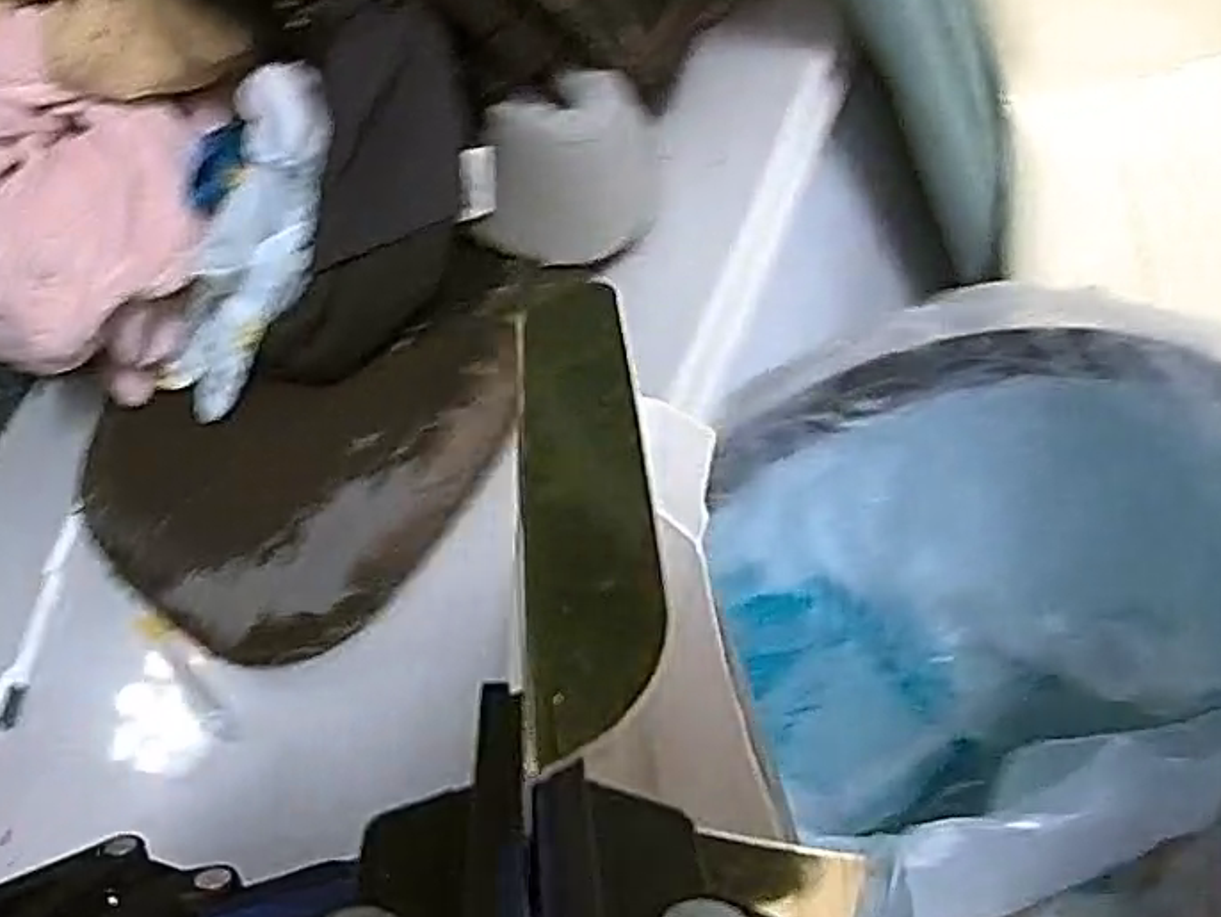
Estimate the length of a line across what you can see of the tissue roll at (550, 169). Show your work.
True span: about 8.4 cm
Edges: (485, 169), (661, 169)
Apparent span = 661 - 485 = 176 px
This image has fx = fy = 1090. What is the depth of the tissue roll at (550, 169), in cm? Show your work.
Distance = focal length * true span / apparent span = 1090 * 8.4 / 176 = 52.0 cm
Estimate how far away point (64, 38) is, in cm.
57.6
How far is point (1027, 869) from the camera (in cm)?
28.3
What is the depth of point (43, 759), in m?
0.626
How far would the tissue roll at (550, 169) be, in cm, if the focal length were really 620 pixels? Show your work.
Distance = focal length * true span / apparent span = 620 * 8.4 / 176 = 29.6 cm
